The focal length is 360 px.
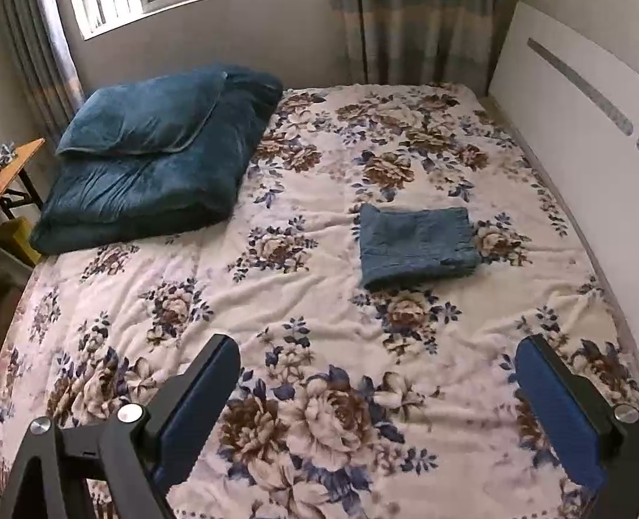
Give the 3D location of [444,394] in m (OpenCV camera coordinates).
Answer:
(0.231, 0.262, 0.631)

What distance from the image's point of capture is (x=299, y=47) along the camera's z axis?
146.5 cm

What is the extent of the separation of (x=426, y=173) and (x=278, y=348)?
67.1 cm

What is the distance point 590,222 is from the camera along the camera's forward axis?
78.5cm

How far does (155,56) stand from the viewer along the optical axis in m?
1.492

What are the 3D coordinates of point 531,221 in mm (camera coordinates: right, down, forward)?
(579, -100, 870)

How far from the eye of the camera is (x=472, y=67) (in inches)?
54.75

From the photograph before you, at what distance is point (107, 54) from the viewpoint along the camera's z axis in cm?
145.2

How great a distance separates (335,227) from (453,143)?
54.6 centimetres

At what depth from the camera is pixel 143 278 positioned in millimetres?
903

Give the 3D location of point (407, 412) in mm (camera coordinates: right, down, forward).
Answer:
(156, 288, 621)

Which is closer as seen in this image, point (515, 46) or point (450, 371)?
point (450, 371)

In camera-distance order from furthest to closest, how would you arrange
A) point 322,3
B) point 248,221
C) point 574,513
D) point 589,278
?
point 322,3 > point 248,221 > point 589,278 > point 574,513

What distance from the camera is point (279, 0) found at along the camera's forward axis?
4.242 ft

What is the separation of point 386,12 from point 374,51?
0.639ft

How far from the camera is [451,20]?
1.267 meters

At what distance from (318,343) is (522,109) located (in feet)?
3.822

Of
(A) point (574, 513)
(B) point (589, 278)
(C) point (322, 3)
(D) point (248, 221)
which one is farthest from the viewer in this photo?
(C) point (322, 3)

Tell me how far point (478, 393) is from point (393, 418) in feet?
0.557

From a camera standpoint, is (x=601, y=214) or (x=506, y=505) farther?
(x=601, y=214)

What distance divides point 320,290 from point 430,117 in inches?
32.84

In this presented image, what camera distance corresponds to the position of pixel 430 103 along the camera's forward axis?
1.307m

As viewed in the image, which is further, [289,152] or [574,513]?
[289,152]
